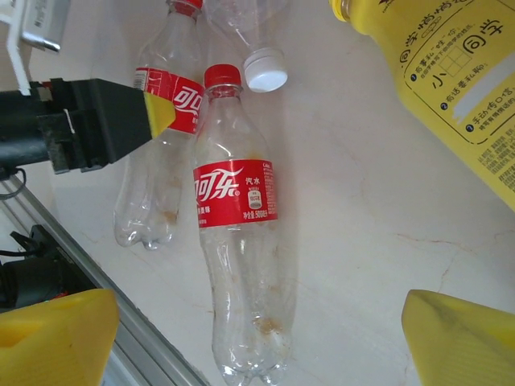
In the end effector's frame, what displacement reaches the loose white cap, in cm? Roughly is fine. Digits only. Positive means left and down and forward.
=> [0, -4, 17]
